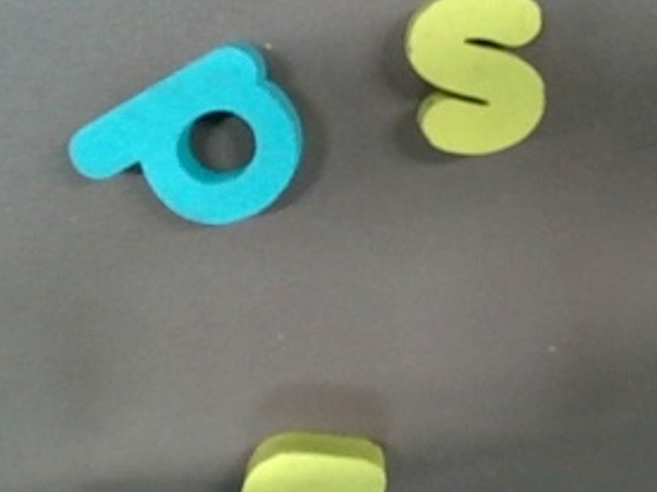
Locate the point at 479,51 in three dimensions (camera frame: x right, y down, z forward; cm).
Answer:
(2.2, -2.9, 13.5)

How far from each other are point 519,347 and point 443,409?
1.7cm

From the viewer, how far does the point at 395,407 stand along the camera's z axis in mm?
161

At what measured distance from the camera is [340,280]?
15.5cm

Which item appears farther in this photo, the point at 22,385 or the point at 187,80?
the point at 22,385

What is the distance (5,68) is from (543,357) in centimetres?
9.9

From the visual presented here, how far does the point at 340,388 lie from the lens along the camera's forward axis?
0.16m

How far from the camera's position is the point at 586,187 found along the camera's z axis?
14.8cm

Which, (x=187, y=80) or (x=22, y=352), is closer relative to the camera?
(x=187, y=80)

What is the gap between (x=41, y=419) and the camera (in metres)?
0.16

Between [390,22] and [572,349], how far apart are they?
0.06m

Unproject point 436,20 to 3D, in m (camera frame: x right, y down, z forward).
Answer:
(0.016, -0.033, 0.135)

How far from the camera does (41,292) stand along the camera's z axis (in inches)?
6.20

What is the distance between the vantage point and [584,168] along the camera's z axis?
147 mm

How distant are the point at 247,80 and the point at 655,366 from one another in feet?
0.28

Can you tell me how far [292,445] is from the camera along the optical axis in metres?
0.16

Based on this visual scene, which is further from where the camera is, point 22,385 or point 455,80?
point 22,385

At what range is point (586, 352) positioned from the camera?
0.16 metres

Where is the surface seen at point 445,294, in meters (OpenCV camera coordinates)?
(0.020, 0.008, 0.155)

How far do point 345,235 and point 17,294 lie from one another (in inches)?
2.18
